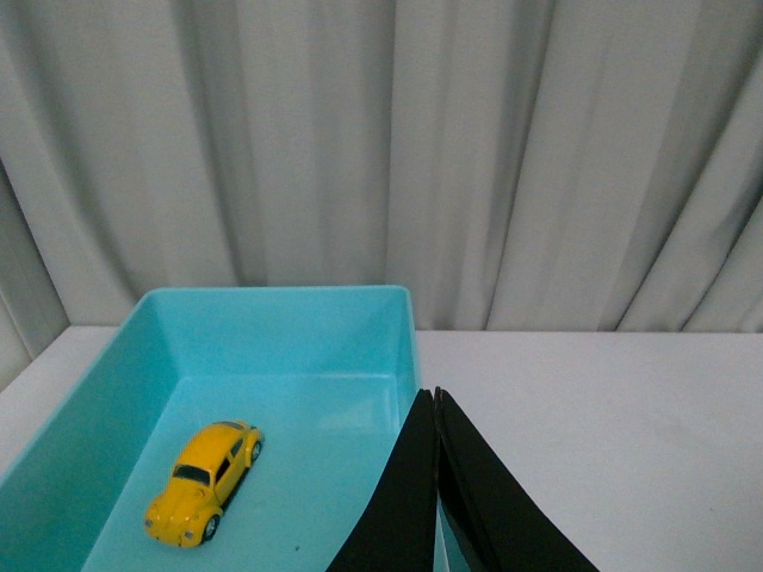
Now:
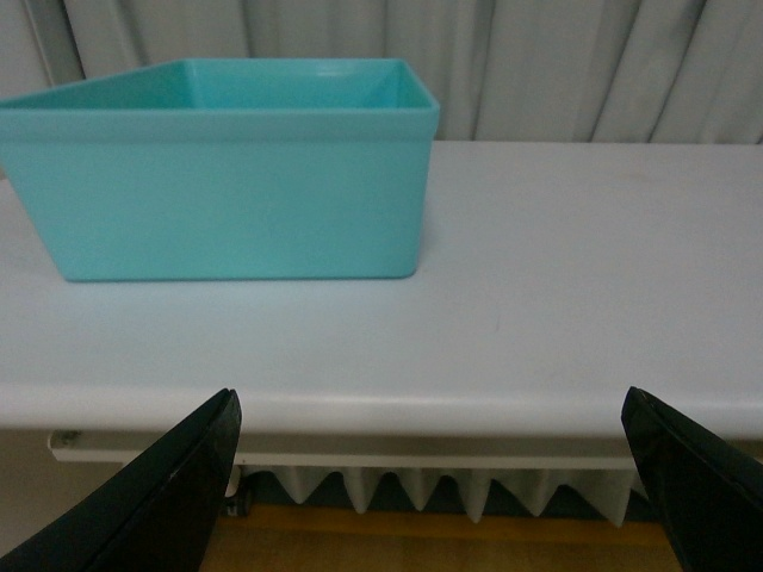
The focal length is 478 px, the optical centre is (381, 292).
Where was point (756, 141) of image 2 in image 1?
out of view
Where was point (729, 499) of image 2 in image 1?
on the gripper
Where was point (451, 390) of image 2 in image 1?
hidden
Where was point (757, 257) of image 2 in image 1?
out of view
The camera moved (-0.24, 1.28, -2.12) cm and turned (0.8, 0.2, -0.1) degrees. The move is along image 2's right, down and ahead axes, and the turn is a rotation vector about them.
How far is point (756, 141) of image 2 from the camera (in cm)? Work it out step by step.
Same point in image 1: out of view, so can't triangulate
Depth by eye ≈ 58.2 cm
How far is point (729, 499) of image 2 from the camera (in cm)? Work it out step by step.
Same point in image 1: it moves with the camera, so can't triangulate
Depth by eye ≈ 7.3 cm
